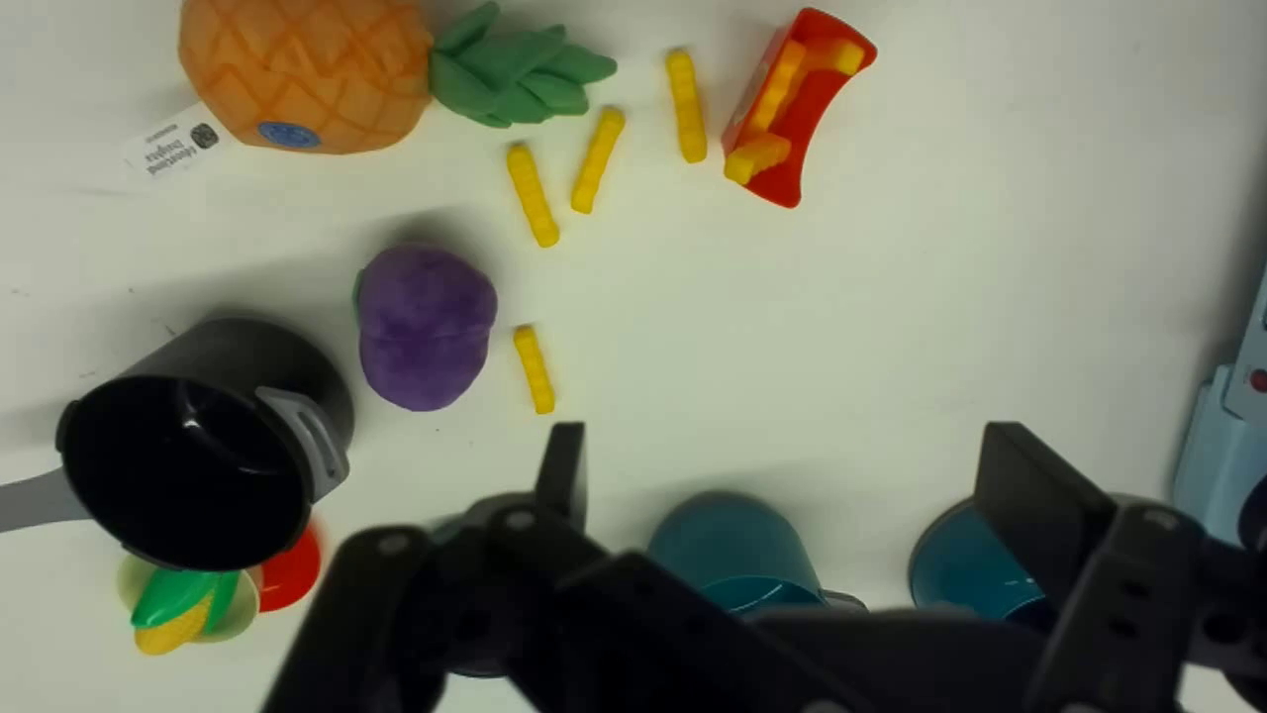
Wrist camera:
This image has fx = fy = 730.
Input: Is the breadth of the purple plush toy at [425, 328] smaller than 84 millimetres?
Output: Yes
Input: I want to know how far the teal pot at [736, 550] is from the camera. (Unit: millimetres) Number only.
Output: 425
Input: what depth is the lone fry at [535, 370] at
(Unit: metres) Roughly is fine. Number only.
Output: 0.42
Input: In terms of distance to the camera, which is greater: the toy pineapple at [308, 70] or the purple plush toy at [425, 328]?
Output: purple plush toy
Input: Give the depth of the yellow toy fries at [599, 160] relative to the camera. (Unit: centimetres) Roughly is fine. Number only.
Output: 37
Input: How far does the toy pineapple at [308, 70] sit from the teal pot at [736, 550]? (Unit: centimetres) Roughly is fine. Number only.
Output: 32
